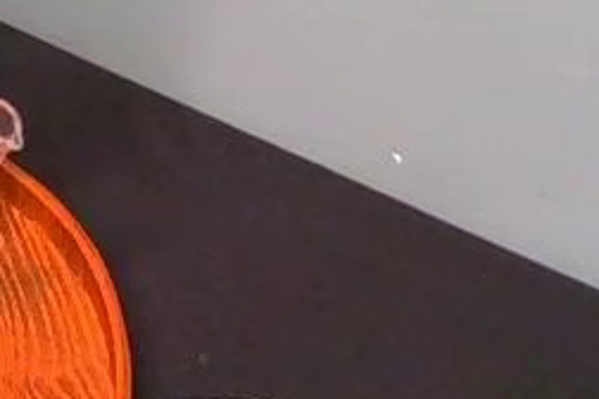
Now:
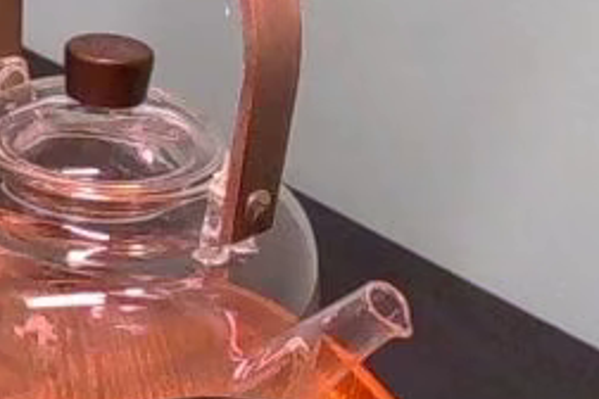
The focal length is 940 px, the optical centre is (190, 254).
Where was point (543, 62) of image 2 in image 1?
out of view
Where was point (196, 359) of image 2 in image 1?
out of view
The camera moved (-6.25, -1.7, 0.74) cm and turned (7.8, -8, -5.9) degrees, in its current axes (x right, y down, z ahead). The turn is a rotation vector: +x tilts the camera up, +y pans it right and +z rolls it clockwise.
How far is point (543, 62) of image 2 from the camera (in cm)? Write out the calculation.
In image 1: out of view, so can't triangulate
Depth by eye ≈ 39.8 cm
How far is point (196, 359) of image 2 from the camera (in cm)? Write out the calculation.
In image 1: out of view, so can't triangulate
Depth by eye ≈ 26.2 cm
